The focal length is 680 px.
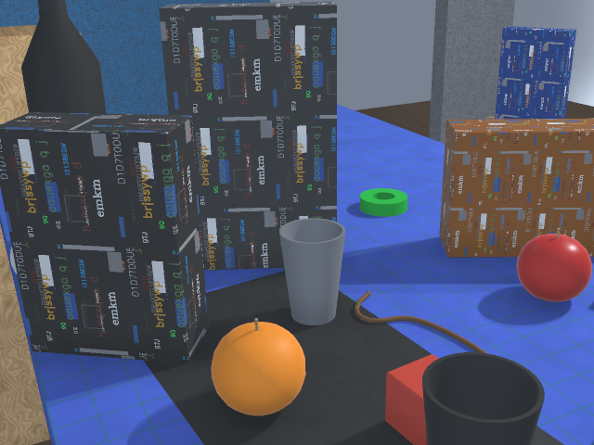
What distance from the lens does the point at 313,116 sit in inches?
29.43

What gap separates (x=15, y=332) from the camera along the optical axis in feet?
5.828

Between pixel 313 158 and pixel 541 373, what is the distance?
330 millimetres

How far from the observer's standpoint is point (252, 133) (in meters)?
0.753

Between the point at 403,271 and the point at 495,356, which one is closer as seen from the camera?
the point at 495,356

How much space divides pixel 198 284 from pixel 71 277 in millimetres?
114

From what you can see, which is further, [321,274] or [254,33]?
[254,33]

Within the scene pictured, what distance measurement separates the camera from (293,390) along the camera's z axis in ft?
1.761

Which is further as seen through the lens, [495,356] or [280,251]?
[280,251]

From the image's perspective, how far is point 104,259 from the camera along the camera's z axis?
1.977 ft

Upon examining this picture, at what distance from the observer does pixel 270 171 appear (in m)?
0.770

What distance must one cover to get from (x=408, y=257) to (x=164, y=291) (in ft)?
1.130

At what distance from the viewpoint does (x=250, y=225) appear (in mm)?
794

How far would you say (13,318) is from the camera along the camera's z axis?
1.762 metres

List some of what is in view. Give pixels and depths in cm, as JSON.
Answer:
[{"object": "box", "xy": [255, 120], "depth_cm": 74.8}]

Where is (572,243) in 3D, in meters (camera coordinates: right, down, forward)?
(0.284, 0.022, 0.699)

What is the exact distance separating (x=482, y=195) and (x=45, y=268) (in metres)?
0.487

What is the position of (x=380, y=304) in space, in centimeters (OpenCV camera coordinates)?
(8.9, 8.8, 72.6)
